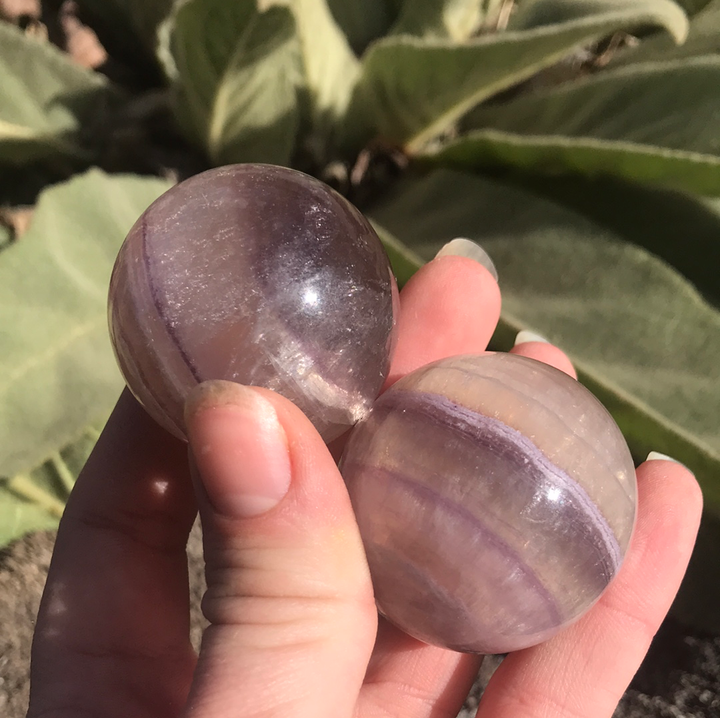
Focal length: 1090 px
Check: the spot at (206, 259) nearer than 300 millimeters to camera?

yes

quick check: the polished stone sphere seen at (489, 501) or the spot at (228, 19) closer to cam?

the polished stone sphere seen at (489, 501)

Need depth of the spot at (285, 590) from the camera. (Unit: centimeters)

15 centimeters

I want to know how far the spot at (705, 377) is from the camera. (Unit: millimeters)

208 millimeters

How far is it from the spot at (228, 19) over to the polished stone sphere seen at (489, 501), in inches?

4 inches

